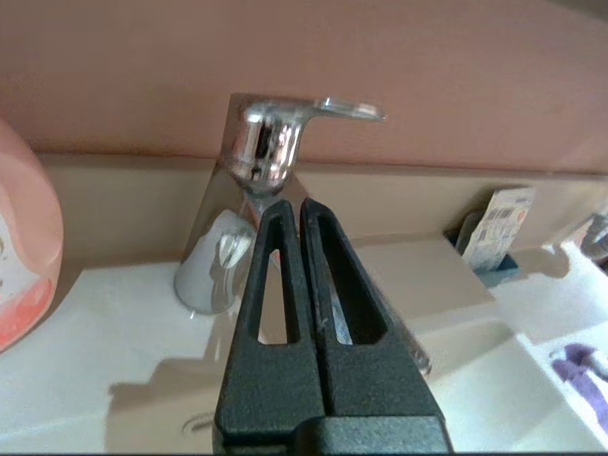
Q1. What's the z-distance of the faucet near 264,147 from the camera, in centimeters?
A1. 21.8 centimeters

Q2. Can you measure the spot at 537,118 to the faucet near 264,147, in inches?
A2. 13.0 inches

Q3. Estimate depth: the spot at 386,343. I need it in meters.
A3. 0.083 meters

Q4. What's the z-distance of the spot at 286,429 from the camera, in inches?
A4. 2.6 inches

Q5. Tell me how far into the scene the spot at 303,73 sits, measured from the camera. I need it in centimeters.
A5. 28.5 centimeters

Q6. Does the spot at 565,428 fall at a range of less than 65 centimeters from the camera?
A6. yes

